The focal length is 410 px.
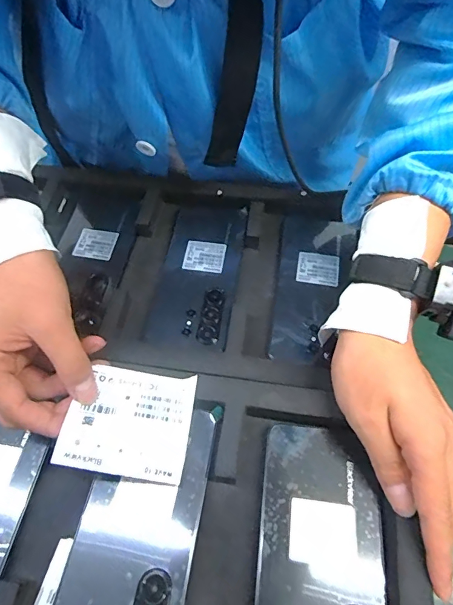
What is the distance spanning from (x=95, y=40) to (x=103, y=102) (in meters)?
0.051

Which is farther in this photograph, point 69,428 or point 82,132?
point 82,132

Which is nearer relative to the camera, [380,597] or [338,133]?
[380,597]

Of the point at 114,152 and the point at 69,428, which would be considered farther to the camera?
the point at 114,152

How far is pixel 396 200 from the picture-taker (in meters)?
0.298

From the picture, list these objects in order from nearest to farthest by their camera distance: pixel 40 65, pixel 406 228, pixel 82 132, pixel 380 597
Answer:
1. pixel 380 597
2. pixel 406 228
3. pixel 40 65
4. pixel 82 132

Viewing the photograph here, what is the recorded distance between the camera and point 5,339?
0.868 feet

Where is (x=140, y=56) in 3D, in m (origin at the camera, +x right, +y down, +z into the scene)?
(-0.070, -0.200, 0.336)

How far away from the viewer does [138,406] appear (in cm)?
29.6

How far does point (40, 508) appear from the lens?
0.282 metres

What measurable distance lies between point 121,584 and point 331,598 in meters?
0.127

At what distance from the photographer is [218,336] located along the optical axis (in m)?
0.379

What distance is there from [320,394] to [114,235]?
10.61 inches

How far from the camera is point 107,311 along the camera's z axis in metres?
0.400

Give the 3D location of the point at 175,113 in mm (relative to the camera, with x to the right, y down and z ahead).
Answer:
(-46, -172, 376)

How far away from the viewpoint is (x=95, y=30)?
1.105 ft

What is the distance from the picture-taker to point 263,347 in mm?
370

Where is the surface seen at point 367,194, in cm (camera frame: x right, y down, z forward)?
(10.7, -8.2, 31.5)

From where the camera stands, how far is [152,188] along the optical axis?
460 millimetres

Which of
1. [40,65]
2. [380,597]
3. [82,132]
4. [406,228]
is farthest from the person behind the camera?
[82,132]

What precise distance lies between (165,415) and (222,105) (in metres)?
0.258

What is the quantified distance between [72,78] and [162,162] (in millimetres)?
110

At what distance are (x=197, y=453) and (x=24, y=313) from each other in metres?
0.153
